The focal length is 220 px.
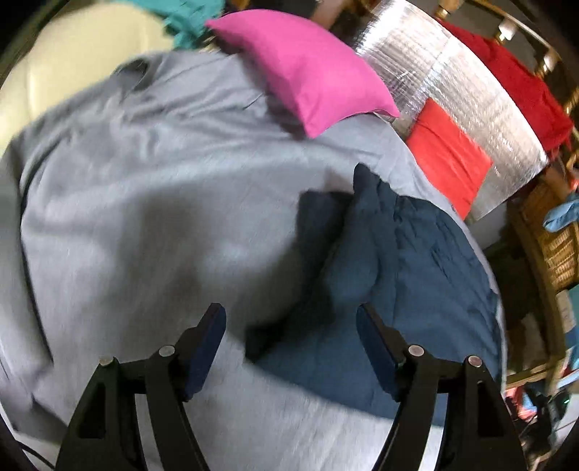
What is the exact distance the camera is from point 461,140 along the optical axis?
604mm

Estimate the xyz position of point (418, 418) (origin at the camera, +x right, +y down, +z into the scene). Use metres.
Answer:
(0.034, 0.045, 0.039)

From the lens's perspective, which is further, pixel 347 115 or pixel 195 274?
pixel 347 115

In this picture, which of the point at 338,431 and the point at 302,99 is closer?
the point at 338,431

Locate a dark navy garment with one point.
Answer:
(416, 271)

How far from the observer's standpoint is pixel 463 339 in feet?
0.56

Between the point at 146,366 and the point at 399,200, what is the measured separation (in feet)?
0.93

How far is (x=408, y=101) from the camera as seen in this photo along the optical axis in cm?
65.5

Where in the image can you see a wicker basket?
[554, 246]

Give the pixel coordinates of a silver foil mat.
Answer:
[452, 83]

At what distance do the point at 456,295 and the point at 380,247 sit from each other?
127 millimetres

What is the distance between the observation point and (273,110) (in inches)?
13.83

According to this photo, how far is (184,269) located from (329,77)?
334 millimetres

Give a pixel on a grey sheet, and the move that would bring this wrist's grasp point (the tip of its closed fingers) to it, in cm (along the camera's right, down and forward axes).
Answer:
(145,181), offset (-14.7, -10.4, 5.3)

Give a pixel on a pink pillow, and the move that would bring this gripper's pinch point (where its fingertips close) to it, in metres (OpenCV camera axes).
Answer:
[308,69], offset (0.027, -0.306, 0.122)

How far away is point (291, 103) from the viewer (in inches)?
11.07

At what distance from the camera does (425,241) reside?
0.23 m

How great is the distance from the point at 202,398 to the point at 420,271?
0.727ft

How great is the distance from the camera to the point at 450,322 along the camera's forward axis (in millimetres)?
174

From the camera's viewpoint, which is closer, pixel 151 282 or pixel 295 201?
pixel 151 282

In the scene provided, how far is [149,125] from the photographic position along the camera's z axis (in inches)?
8.74

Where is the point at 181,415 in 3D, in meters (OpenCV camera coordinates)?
(-0.029, 0.045, 0.042)

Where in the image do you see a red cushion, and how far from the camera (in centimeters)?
(449, 155), 61.6 centimeters
